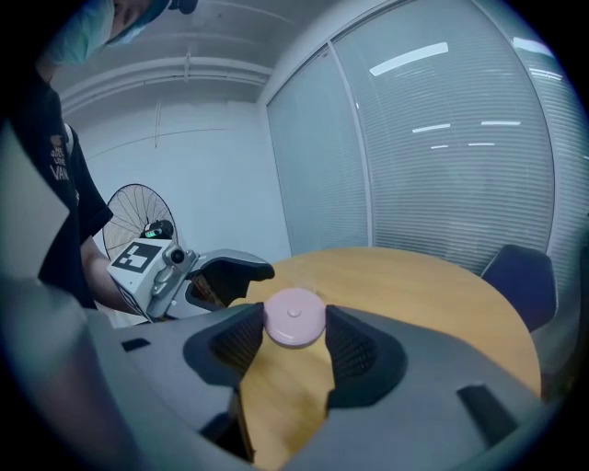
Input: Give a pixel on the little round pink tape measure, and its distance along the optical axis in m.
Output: (294, 317), 0.10 metres
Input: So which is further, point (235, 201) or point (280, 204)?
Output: point (280, 204)
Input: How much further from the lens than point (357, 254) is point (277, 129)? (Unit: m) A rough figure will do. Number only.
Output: 0.70
